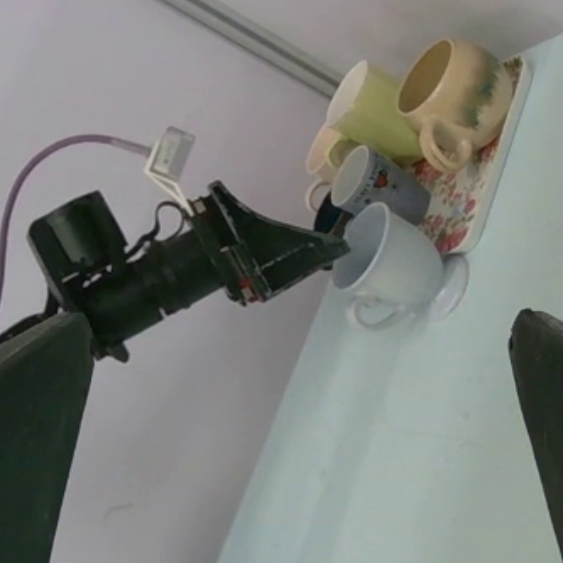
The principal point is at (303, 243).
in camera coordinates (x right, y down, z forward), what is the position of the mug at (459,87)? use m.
(0.142, -0.142, 0.663)
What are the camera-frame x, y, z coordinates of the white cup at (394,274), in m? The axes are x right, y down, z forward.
(0.079, 0.027, 0.629)
